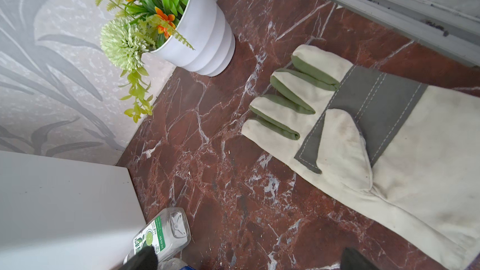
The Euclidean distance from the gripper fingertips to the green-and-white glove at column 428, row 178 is 180 mm.
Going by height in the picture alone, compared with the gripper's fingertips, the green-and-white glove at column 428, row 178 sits higher.
